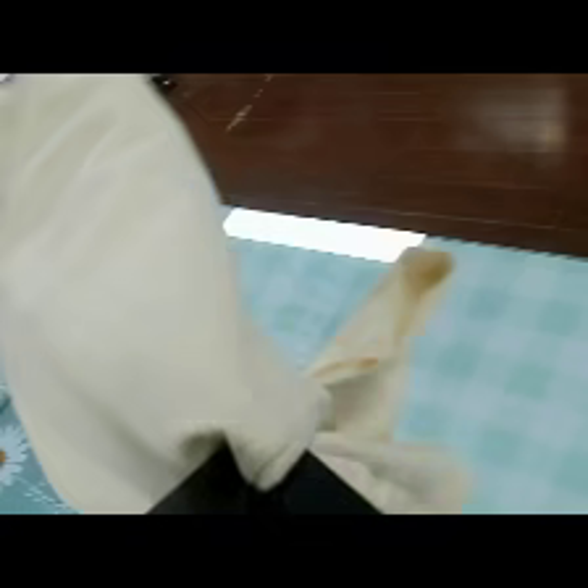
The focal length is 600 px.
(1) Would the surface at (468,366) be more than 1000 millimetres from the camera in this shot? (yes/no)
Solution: No.
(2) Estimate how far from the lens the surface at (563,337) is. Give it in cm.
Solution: Somewhere near 61.6 centimetres.
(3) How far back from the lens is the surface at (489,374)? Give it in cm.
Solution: Looks like 62.9 centimetres.
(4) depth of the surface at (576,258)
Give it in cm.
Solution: 65.5 centimetres.
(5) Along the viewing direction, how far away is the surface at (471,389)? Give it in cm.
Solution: Close to 62.9 centimetres.
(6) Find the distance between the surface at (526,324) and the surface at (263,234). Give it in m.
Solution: Estimated: 0.387 metres.
